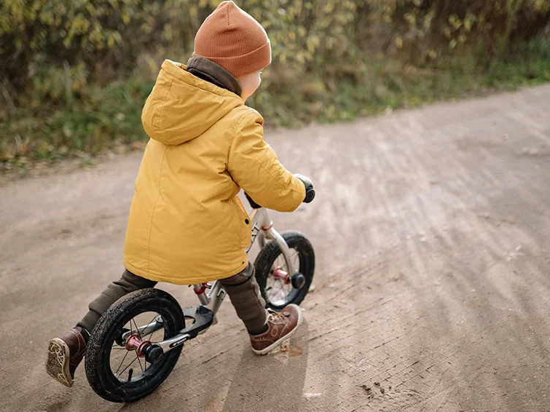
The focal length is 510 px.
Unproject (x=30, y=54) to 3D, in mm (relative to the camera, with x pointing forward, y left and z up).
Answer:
(6898, 3336, 2060)

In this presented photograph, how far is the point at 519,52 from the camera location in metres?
9.30

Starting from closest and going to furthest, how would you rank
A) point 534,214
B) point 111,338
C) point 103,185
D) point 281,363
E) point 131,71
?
1. point 111,338
2. point 281,363
3. point 534,214
4. point 103,185
5. point 131,71

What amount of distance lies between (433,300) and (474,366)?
619 mm

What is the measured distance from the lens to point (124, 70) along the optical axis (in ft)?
24.9

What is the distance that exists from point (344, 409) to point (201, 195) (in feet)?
3.86

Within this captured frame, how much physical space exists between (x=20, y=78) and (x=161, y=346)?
5.77m

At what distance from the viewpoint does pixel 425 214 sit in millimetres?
4319

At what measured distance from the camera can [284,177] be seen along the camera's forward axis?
2.29 metres

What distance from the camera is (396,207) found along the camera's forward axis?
4.51 metres

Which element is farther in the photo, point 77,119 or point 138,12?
point 138,12

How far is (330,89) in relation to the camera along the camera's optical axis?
8018mm

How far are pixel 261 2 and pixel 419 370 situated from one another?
19.7 ft

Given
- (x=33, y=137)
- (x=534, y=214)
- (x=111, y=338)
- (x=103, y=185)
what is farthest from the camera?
(x=33, y=137)

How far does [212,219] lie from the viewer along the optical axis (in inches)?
87.6

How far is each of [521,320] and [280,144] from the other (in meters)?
3.84

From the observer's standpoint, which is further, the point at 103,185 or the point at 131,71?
the point at 131,71

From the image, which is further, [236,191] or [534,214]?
[534,214]

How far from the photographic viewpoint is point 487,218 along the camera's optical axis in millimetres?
4124

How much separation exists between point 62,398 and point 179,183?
1220mm

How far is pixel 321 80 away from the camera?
809 cm

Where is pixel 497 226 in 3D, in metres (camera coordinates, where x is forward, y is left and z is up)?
(3.96, -1.72, -0.16)

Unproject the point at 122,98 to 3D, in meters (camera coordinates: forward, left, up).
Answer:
(6.89, 2.07, 1.46)
